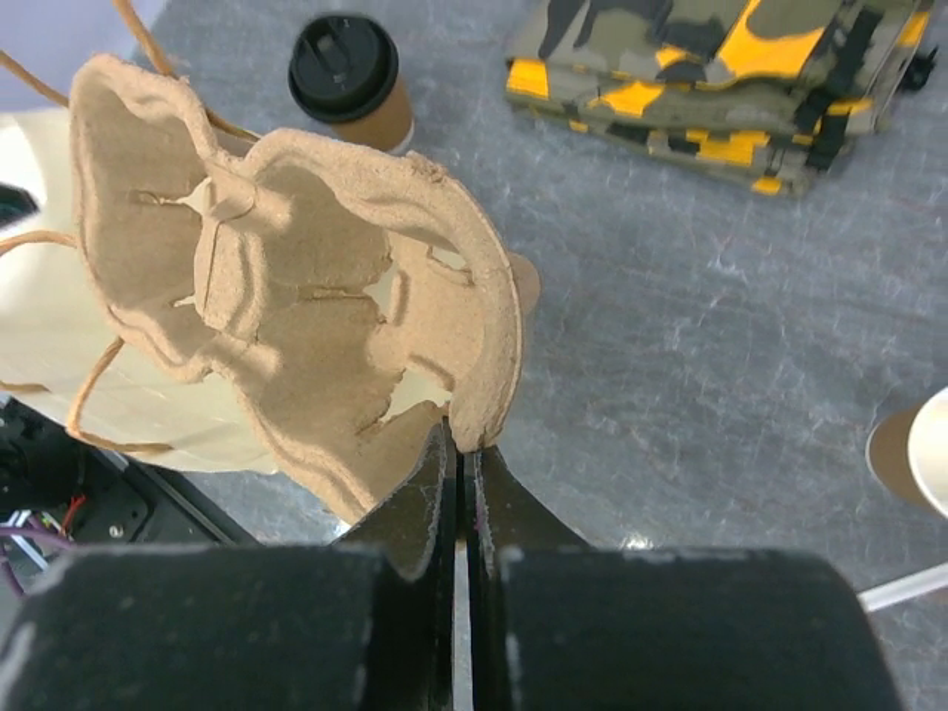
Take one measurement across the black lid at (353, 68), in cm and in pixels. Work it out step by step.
Physical span: about 8.4 cm
Endpoints: (289, 68), (397, 68)
Span in pixels = 397 - 289 = 108 px
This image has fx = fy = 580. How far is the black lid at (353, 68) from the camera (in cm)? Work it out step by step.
Depth = focal length * physical span / span in pixels = 580 * 8.4 / 108 = 45.1 cm
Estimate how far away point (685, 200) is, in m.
0.468
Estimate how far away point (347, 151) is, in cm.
12.7
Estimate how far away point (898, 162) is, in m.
0.438
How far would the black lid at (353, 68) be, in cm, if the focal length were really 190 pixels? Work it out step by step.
Depth = focal length * physical span / span in pixels = 190 * 8.4 / 108 = 14.8 cm
